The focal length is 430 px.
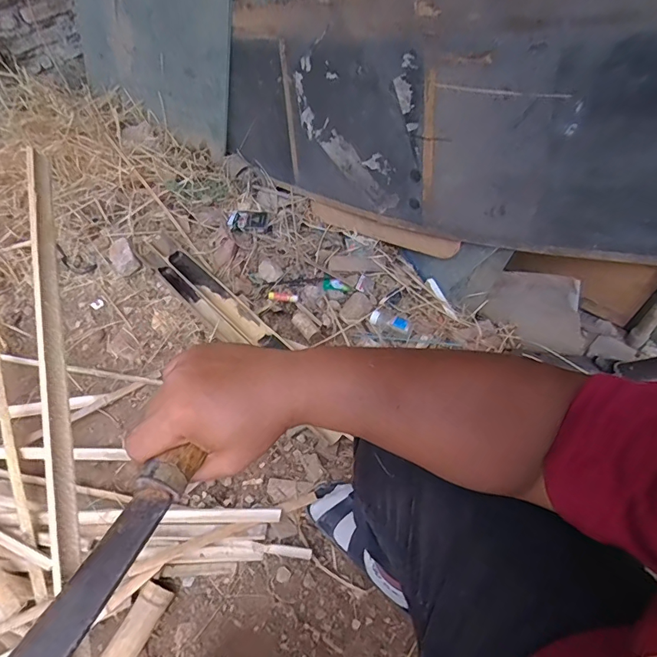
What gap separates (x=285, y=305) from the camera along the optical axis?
108.9 centimetres

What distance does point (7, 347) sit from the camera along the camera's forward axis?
106.2 cm

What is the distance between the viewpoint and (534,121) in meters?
0.74

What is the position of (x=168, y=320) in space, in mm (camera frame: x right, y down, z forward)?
(-399, -20, 1078)

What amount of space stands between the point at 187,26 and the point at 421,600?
148.0 centimetres

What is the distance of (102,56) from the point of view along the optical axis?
151.4 cm

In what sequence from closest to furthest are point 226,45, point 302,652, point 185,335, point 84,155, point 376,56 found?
point 302,652 < point 376,56 < point 185,335 < point 226,45 < point 84,155

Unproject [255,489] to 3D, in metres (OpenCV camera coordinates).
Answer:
(-0.139, 0.307, 0.823)

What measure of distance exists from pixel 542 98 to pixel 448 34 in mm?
223

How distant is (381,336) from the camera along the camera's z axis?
38.69 inches

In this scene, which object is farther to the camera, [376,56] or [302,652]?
[376,56]

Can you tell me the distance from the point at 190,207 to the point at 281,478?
0.83 meters

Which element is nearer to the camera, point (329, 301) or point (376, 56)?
point (376, 56)

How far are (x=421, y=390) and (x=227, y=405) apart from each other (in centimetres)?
13.9

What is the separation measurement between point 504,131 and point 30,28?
5.699 feet

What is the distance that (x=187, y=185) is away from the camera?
51.37 inches

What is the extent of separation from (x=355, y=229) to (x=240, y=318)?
14.86 inches

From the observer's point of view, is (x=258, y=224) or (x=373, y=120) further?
(x=258, y=224)

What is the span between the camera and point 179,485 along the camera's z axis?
28.5cm

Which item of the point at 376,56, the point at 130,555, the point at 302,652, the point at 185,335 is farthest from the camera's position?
the point at 185,335

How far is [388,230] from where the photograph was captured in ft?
3.44

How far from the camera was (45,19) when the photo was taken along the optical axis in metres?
1.57

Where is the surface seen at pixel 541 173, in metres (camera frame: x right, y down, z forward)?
(0.387, -0.282, 0.787)
